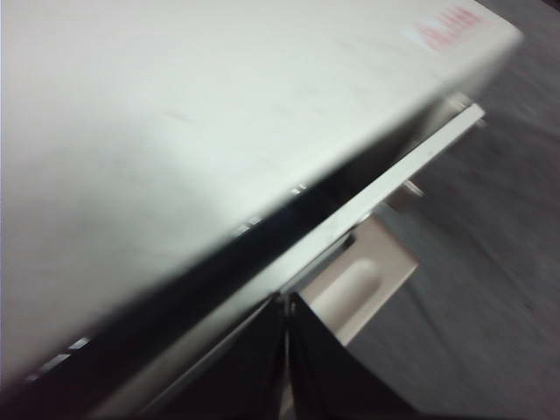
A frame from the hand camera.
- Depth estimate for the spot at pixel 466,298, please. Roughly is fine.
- The camera is 35 cm from the spot at pixel 466,298.
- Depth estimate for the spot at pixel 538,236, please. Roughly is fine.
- The camera is 40 cm from the spot at pixel 538,236.
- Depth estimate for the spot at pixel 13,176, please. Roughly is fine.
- The camera is 11 cm from the spot at pixel 13,176.
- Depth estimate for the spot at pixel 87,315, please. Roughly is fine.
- The camera is 10 cm from the spot at pixel 87,315.
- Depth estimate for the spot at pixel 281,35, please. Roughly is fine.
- The camera is 16 cm from the spot at pixel 281,35.
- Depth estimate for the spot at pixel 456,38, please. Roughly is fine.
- The camera is 18 cm from the spot at pixel 456,38.
